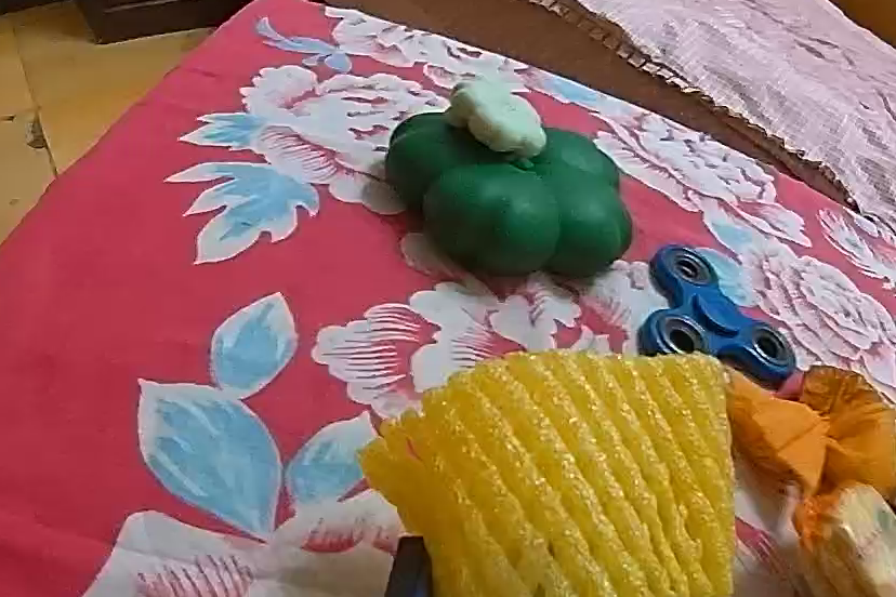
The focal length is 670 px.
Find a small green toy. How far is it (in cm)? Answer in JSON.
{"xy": [506, 193], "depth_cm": 21.3}
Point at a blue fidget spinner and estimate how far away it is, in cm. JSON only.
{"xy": [706, 320], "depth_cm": 23.7}
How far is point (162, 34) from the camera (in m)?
1.268
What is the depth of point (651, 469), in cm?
11.1
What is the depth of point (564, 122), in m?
0.321
